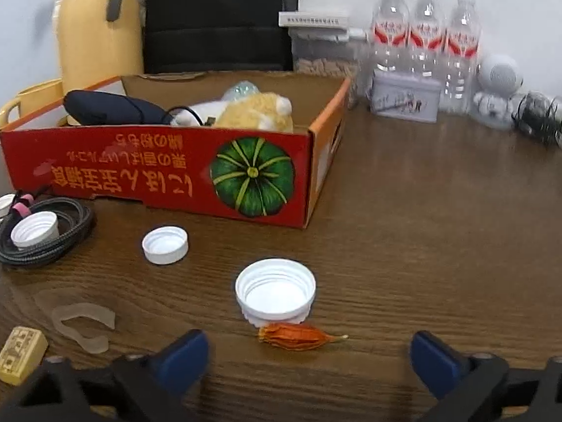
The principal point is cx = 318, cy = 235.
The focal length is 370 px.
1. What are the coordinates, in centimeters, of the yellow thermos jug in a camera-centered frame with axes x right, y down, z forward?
[-30.3, -31.8, 38.4]
